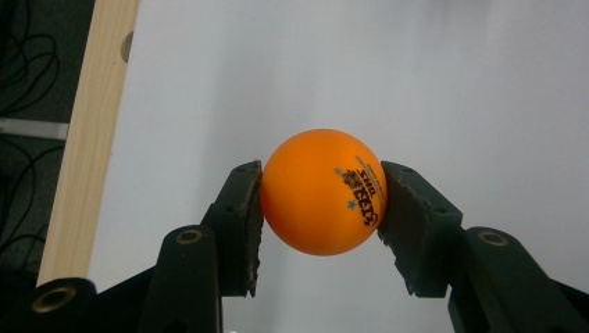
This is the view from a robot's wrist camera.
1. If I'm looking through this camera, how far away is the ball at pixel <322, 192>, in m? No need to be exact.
0.07
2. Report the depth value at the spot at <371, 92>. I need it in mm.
306
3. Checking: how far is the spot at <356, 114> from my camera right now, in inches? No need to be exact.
12
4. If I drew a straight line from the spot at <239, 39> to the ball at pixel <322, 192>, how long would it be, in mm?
322
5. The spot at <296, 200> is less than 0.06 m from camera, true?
nope
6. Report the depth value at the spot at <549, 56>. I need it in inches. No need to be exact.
11
